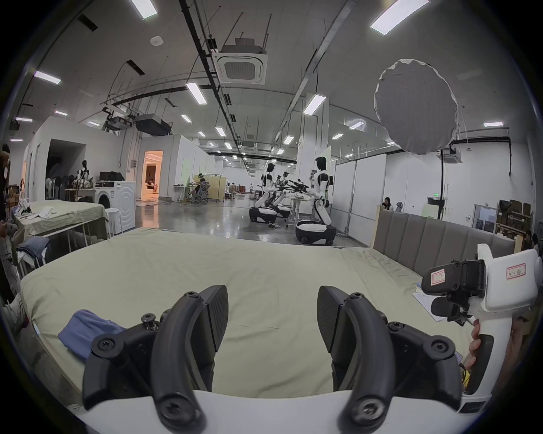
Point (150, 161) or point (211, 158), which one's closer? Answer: Point (150, 161).
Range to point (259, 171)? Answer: About 8.57 m.
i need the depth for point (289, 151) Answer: About 8.59 m.
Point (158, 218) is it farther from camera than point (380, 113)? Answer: Yes.
